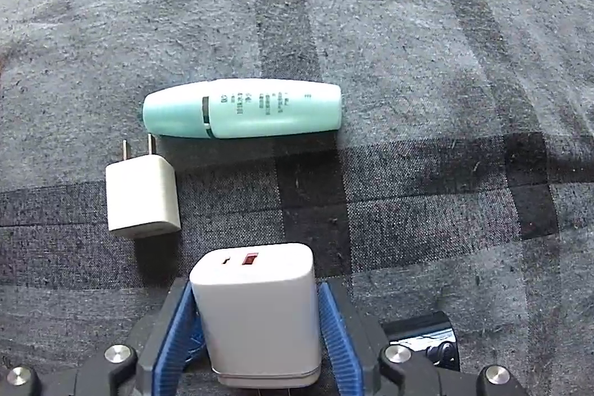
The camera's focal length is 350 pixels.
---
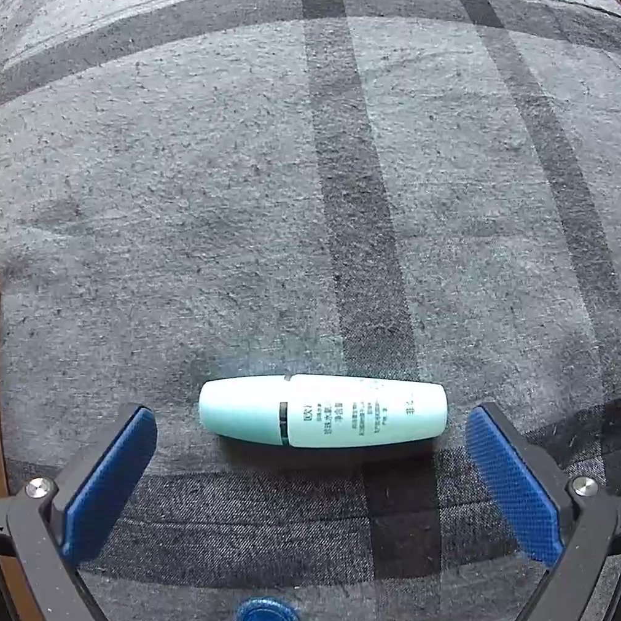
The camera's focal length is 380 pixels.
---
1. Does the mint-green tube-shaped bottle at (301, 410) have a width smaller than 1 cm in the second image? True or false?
false
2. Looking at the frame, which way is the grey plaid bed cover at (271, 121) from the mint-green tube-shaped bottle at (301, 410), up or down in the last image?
up
